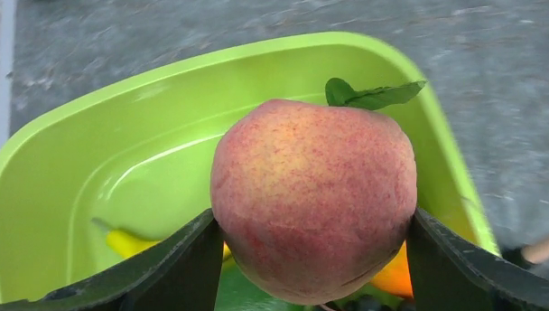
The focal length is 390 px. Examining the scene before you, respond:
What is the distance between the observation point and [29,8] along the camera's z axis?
0.34m

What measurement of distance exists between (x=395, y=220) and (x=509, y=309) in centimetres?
5.4

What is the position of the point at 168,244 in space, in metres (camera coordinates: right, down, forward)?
(-0.028, 0.024, 0.110)

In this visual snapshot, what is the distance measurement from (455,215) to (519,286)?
17.2 cm

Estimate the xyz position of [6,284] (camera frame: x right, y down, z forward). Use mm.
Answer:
(-149, 73, 235)

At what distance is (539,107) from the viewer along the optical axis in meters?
0.30

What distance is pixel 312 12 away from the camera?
0.33 meters

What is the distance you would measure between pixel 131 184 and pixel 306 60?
164mm

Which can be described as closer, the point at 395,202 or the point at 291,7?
the point at 395,202

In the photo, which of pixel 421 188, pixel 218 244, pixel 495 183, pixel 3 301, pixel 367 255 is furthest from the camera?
pixel 495 183

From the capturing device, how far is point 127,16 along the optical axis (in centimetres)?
33.6

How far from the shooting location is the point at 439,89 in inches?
12.11

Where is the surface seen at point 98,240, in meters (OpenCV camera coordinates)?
(-0.128, 0.064, 0.304)

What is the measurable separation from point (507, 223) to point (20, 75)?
1.325 feet

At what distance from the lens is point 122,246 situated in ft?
0.95

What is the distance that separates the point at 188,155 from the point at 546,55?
12.02 inches

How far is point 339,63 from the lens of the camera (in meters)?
0.26

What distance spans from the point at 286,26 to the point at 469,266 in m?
0.28

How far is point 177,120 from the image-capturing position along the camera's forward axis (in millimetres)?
291

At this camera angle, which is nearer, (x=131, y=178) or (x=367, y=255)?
(x=367, y=255)

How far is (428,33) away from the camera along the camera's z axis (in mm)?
315

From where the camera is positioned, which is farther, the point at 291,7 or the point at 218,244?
the point at 291,7

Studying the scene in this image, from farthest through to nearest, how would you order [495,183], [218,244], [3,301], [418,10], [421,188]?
[418,10], [495,183], [421,188], [3,301], [218,244]
